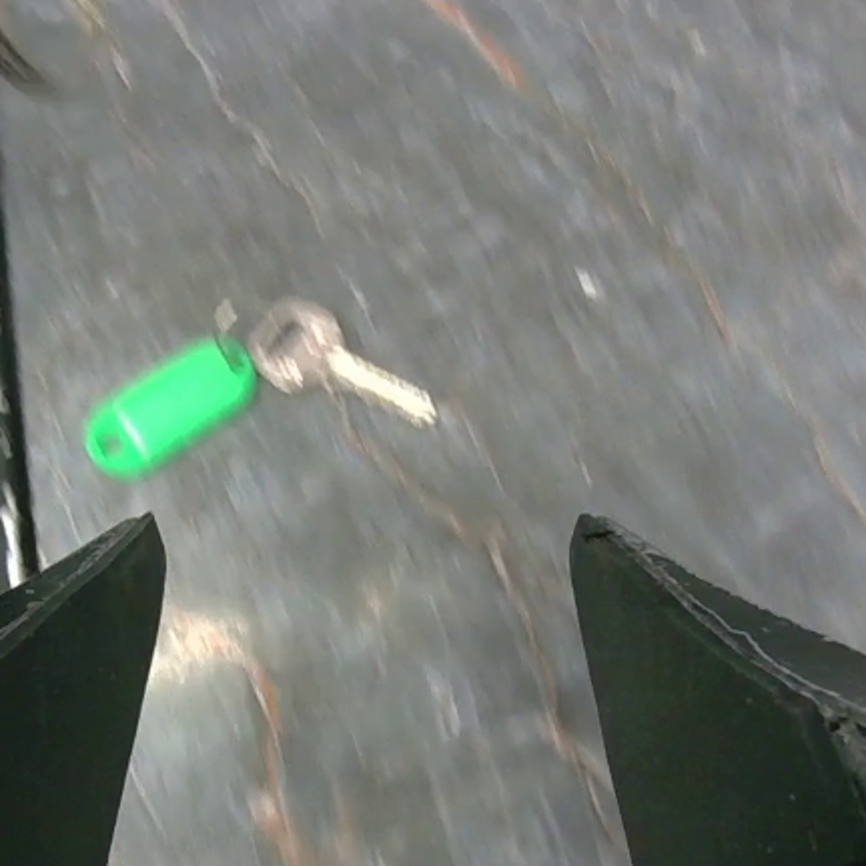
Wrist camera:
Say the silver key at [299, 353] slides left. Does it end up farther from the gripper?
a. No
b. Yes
b

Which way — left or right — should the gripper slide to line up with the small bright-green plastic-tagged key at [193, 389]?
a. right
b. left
b

